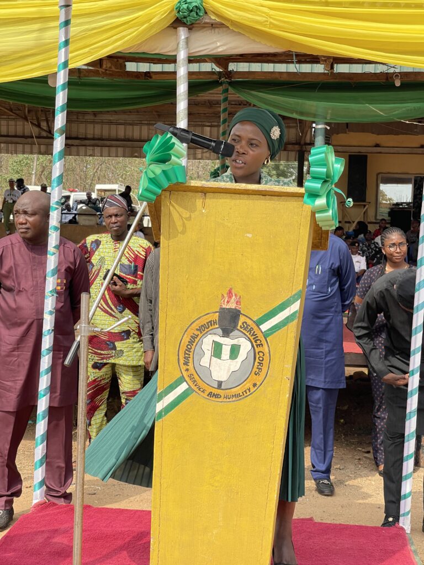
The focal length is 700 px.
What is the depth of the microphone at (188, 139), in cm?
248.6
